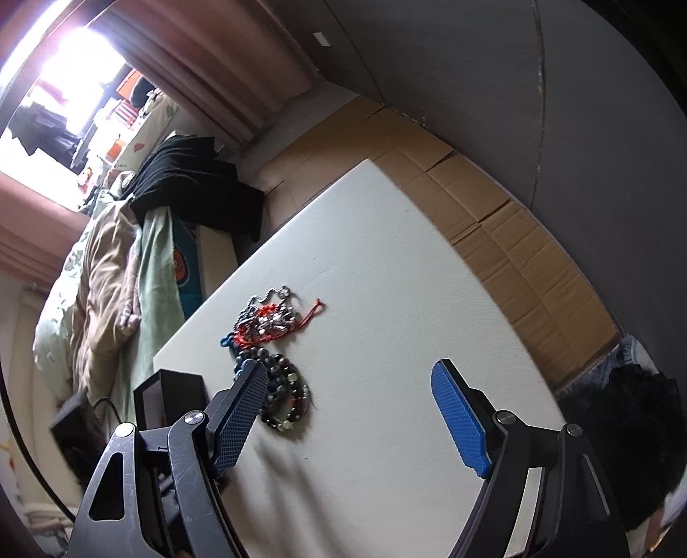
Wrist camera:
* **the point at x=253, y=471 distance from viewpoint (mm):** 204
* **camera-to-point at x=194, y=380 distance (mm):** 260
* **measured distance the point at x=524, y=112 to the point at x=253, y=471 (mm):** 676
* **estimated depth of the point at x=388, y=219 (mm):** 211
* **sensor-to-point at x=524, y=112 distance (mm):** 321
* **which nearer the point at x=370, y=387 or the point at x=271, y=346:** point at x=370, y=387
